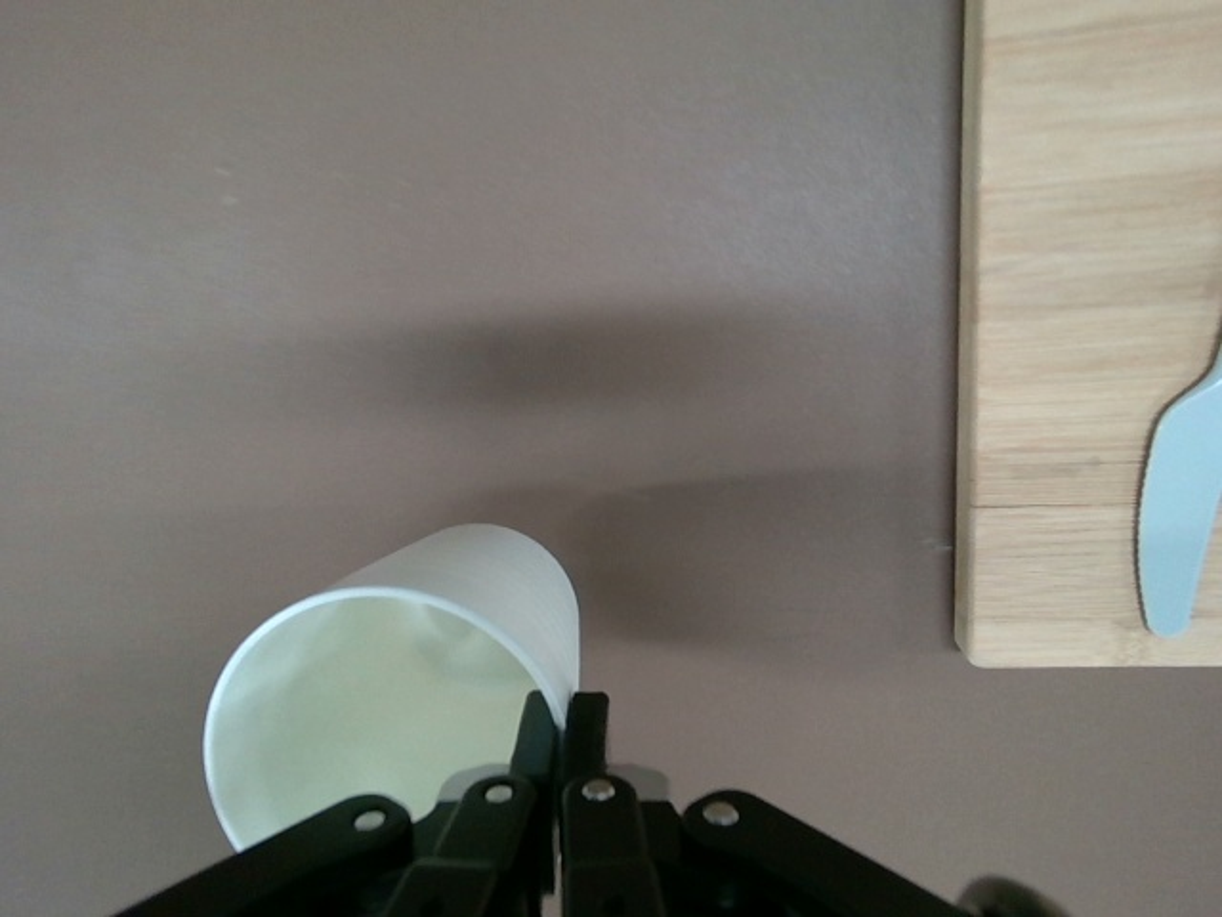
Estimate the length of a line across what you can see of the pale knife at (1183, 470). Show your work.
Actual size ≈ 7.9 cm
Edge pixels: (1160, 634), (1196, 382)
Apparent size = √((1196 - 1160)² + (634 - 382)²) = 255 px
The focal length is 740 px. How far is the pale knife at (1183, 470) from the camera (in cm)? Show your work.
Depth = focal length · actual size / apparent size = 740 · 7.9 / 255 = 22.9 cm
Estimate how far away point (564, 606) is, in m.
0.198
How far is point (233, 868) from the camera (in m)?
0.098
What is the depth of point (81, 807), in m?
0.320
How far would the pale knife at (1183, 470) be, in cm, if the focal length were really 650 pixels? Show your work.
Depth = focal length · actual size / apparent size = 650 · 7.9 / 255 = 20.1 cm
